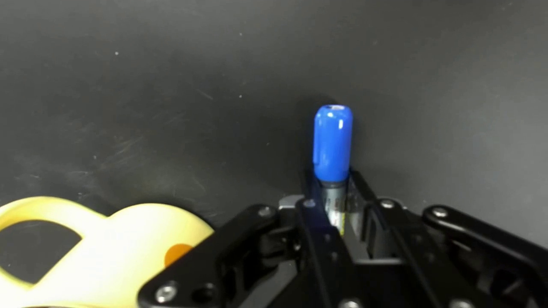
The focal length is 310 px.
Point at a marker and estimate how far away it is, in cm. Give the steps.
Pixel: (334, 114)
Edges: (314, 168), (348, 170)
Size in the image = √((348 - 314)² + (170 - 168)²) = 34 px
Actual size ≈ 1.7 cm
Depth = focal length · actual size / size in the image = 310 · 1.7 / 34 = 15.5 cm
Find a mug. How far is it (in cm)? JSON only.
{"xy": [134, 241], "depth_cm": 15.0}
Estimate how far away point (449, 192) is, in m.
0.176
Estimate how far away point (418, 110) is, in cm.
15.9
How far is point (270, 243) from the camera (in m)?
0.119
